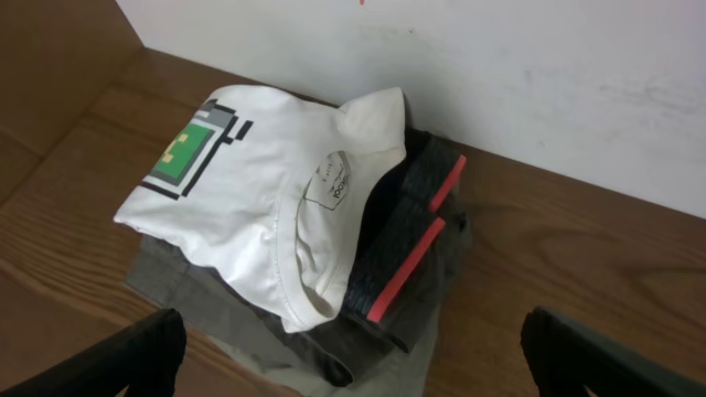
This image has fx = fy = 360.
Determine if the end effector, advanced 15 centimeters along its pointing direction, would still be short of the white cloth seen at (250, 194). yes
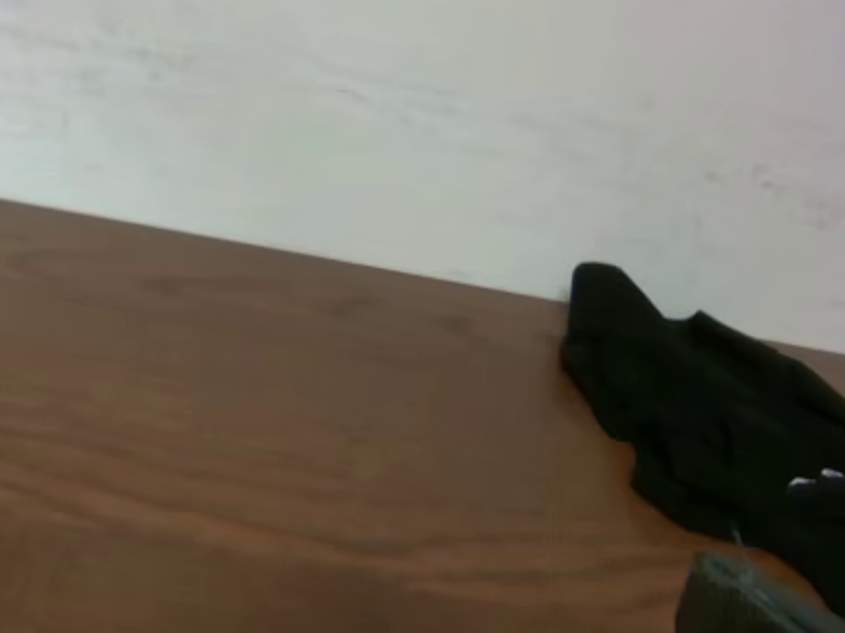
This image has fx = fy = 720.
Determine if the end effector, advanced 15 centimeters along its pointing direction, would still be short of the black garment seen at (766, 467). yes
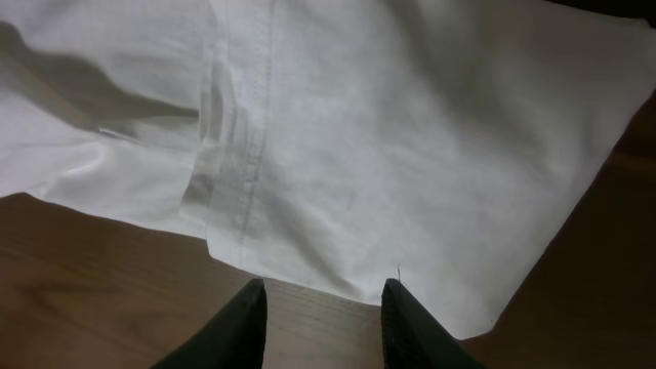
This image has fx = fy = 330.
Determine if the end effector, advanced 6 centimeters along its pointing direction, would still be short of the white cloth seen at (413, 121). yes
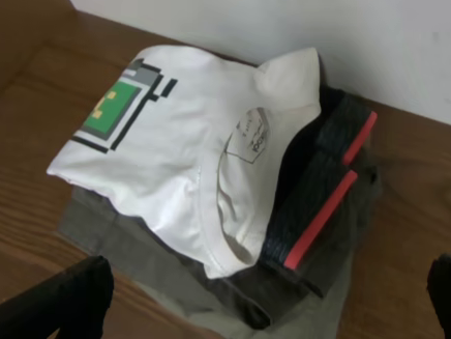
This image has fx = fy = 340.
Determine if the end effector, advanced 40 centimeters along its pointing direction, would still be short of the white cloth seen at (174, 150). no
